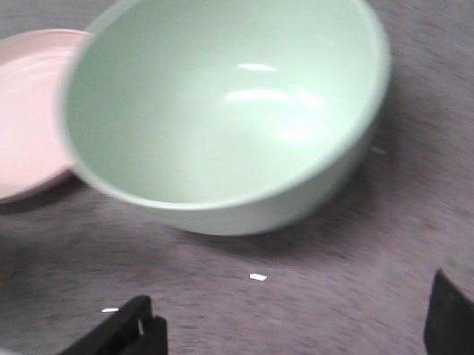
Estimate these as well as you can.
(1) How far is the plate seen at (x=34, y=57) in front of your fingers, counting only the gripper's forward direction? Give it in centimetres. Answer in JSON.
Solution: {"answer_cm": 35.9}
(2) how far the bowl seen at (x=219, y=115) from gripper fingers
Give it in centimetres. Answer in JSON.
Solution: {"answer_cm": 26.1}
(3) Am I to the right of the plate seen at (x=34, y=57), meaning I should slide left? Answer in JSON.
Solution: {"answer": true}
